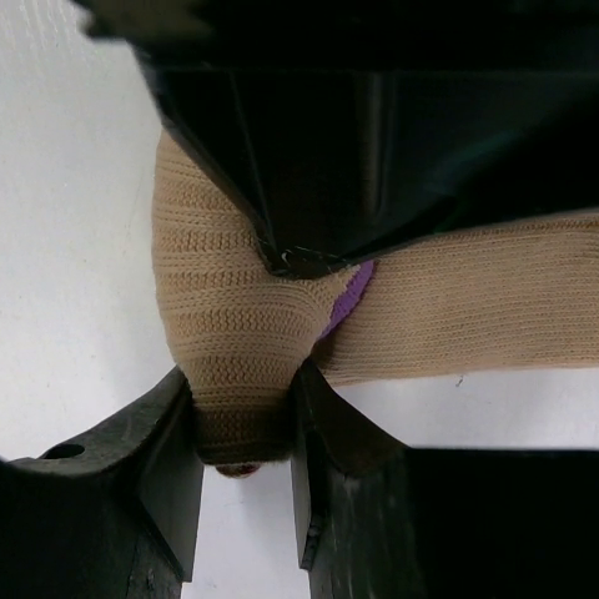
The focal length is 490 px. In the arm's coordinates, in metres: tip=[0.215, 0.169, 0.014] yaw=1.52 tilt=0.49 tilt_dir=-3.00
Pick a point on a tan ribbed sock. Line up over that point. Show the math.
Tan ribbed sock: pixel (548, 292)
Going straight down, the gripper lands at: (248, 357)
Offset right in the picture ≈ 0.083 m
Offset up in the picture ≈ 0.024 m
Picture right, in the arm's axes = (cos(yaw), sin(yaw)) = (cos(1.52), sin(1.52)) = (0.051, 0.999)
Picture up, in the arm's axes = (-sin(yaw), cos(yaw)) = (-0.999, 0.051)
Move = offset right × picture right + offset up × picture up = 0.083 × (0.051, 0.999) + 0.024 × (-0.999, 0.051) = (-0.020, 0.084) m
Target = tip + move = (0.215, 0.169) + (-0.020, 0.084) = (0.195, 0.253) m
Length of the move = √((-0.020)² + 0.084²) = 0.086 m
Lined up before the move (within 0.02 m)? 0.086 ≥ 0.02, so no
